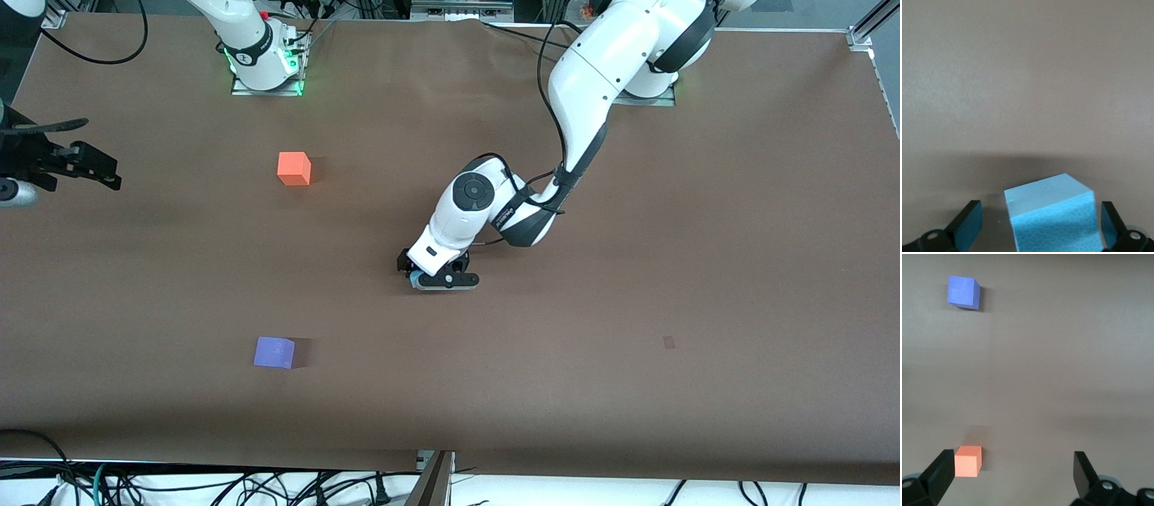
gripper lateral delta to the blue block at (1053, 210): right 1.0cm
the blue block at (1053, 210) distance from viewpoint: 12.9cm
